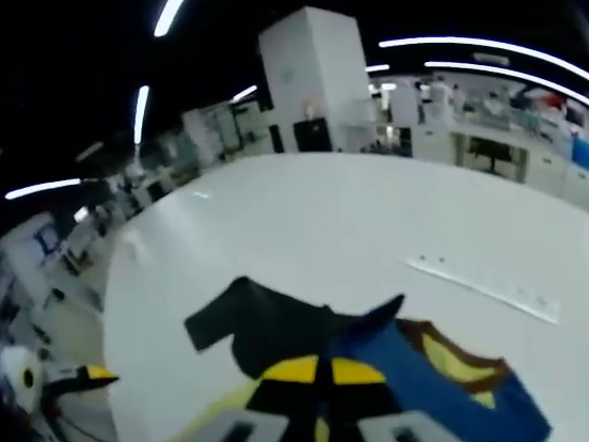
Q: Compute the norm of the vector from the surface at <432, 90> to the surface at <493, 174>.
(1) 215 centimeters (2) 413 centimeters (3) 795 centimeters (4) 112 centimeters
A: 1
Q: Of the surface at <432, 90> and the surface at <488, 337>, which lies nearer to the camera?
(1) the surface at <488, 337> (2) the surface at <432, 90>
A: 1
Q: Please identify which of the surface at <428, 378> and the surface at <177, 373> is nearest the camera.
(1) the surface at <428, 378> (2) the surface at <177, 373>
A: 1
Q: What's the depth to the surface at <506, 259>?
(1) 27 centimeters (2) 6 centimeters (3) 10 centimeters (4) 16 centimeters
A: 1
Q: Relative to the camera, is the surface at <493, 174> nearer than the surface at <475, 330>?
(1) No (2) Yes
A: 1
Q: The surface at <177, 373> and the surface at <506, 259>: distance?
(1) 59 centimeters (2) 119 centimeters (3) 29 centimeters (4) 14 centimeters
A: 1
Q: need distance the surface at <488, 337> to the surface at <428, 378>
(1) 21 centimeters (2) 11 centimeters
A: 2
